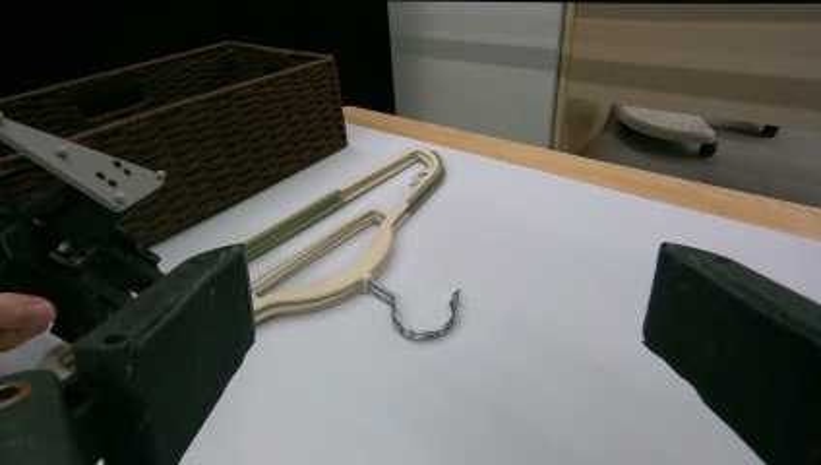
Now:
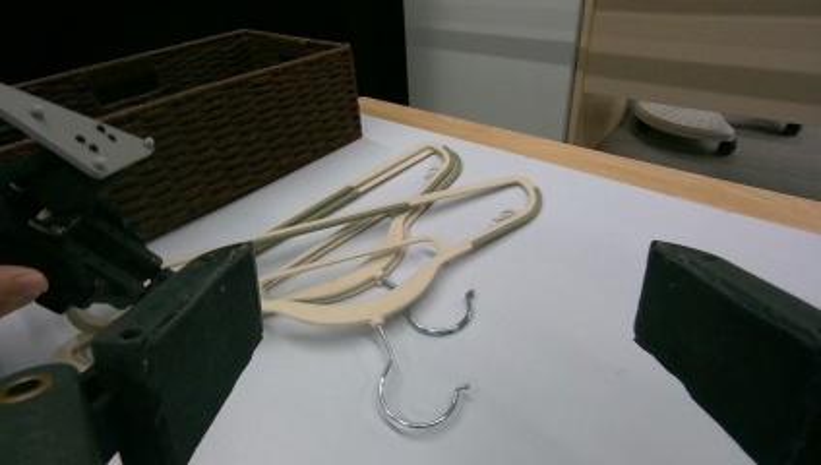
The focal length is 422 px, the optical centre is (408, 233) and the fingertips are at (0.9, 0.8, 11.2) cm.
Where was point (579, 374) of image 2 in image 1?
[564, 375]
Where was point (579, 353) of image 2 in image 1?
[564, 354]
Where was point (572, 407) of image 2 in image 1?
[556, 407]
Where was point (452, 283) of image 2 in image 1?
[438, 286]
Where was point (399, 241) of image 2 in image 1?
[386, 245]
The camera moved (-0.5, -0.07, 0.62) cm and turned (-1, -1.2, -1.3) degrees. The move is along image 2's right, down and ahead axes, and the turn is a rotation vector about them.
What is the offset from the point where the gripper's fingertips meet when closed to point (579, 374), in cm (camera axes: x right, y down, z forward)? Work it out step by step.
Same point in image 1: (564, 375)
Lens distortion: small
Without the rotation = (564, 375) rotated by (1, 1.2, 1.3) degrees = (570, 372)
Disparity in x = 570 - 579 = -9 px, too small to triangulate
Estimated depth ≈ 25.7 cm
Right of the camera = (x - centre x) · depth / focal length = (579 - 408) · 25.7 / 422 = 10.4 cm
Down from the camera = (y - centre y) · depth / focal length = (374 - 233) · 25.7 / 422 = 8.6 cm
From the fingertips = (right, down, depth) - fingertips = (10.4, 8.6, 25.7) - (0.9, 0.8, 11.2) = (9.5, 7.8, 14.5) cm
Between the fingers? no
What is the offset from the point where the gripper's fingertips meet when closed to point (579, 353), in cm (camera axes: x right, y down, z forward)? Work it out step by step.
Same point in image 1: (564, 354)
Lens distortion: small
Without the rotation = (564, 354) rotated by (1, 1.2, 1.3) degrees = (571, 351)
Disparity in x = 571 - 579 = -8 px, too small to triangulate
Estimated depth ≈ 27.0 cm
Right of the camera = (x - centre x) · depth / focal length = (579 - 408) · 27.0 / 422 = 10.9 cm
Down from the camera = (y - centre y) · depth / focal length = (353 - 233) · 27.0 / 422 = 7.7 cm
From the fingertips = (right, down, depth) - fingertips = (10.9, 7.7, 27.0) - (0.9, 0.8, 11.2) = (10.0, 6.9, 15.8) cm
Between the fingers? no
